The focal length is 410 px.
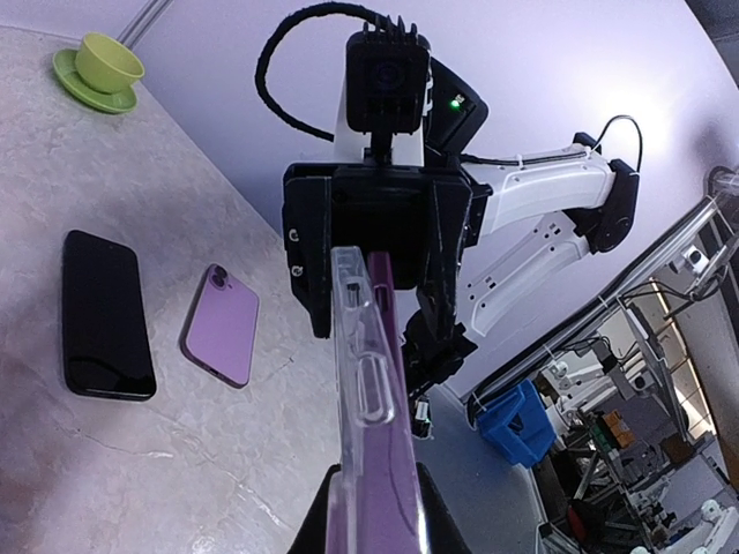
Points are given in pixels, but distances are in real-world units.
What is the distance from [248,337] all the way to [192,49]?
587 mm

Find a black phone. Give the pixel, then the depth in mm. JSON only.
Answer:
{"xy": [107, 314], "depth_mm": 263}

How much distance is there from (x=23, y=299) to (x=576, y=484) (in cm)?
424.2

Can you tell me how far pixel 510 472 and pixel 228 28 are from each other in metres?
1.030

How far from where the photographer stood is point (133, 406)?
0.240 meters

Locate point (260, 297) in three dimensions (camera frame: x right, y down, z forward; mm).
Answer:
(-133, 23, 479)

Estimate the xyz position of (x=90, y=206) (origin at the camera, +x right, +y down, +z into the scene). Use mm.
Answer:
(-267, -68, 322)

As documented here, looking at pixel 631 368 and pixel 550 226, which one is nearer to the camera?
pixel 550 226

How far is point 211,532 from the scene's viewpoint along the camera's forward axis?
21.9 centimetres

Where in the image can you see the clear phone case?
[359, 387]

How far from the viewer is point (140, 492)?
19.9cm

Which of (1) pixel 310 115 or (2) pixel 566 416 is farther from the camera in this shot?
(2) pixel 566 416

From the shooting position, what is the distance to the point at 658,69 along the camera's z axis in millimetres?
562

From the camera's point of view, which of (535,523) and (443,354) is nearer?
(443,354)

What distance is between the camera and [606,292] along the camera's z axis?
0.709 m

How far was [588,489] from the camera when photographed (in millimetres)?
2994

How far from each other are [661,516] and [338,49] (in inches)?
140.67

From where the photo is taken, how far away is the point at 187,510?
218 millimetres

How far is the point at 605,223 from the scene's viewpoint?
44.7 cm
